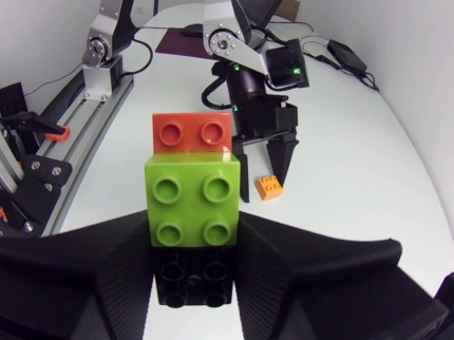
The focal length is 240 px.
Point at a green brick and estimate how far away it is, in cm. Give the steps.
Position in the image: (191, 178)
Edges: (147, 200), (238, 200)
Span in pixels = 238 - 147 = 91 px
Physical span ~ 3.2 cm
Depth = focal length * physical span / span in pixels = 240 * 3.2 / 91 = 8.4 cm
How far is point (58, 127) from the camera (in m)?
0.334
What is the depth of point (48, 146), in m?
0.326
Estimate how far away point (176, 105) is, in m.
0.498
